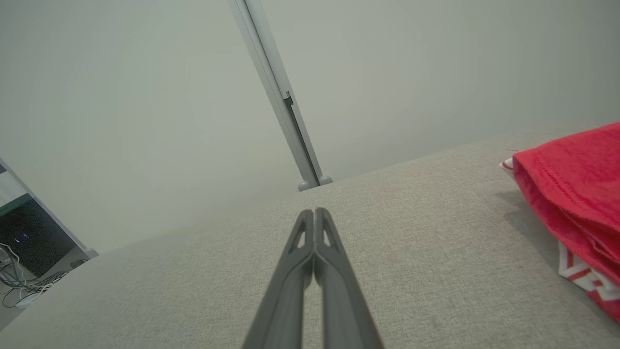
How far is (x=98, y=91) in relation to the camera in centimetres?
67.7

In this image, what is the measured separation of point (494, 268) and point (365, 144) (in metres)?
0.548

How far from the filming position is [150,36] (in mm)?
600

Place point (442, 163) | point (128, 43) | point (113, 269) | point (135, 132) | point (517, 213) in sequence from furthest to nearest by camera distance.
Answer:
point (135, 132), point (128, 43), point (113, 269), point (442, 163), point (517, 213)

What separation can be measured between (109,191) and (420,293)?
1.041m

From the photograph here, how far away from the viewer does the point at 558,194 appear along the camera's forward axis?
0.157m

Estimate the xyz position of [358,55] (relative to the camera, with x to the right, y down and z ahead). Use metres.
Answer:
(0.126, -0.339, 0.584)

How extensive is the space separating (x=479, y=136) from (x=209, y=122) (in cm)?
76.3

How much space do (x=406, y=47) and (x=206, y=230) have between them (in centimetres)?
60.3

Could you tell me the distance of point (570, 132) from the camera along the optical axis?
1.014 ft

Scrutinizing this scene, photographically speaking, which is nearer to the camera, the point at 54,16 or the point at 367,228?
the point at 367,228

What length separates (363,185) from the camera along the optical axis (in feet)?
1.203

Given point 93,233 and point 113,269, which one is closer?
point 113,269

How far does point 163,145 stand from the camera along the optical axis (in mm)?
744

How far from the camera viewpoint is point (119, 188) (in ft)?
2.743

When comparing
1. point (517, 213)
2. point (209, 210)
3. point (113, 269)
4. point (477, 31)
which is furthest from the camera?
point (209, 210)

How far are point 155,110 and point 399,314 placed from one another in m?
0.800

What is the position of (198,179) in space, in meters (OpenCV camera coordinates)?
(-0.362, -0.047, 0.795)

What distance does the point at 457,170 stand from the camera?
31.6 centimetres

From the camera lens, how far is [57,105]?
70.6 centimetres

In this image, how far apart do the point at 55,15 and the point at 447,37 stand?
0.994 metres

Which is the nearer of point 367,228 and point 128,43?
point 367,228

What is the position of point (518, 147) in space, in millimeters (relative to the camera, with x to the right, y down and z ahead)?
(292, -64, 320)
